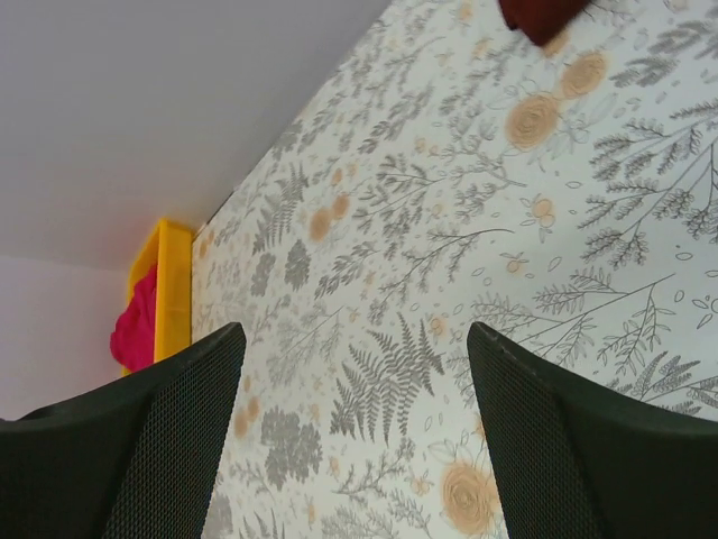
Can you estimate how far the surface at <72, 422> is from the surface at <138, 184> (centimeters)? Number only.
76.5

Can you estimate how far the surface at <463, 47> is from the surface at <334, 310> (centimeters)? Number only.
26.7

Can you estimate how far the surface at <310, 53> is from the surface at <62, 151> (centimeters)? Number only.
40.1

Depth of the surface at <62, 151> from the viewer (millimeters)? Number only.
642

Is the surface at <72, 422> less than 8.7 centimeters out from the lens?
Yes.

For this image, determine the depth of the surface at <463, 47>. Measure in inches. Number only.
14.4

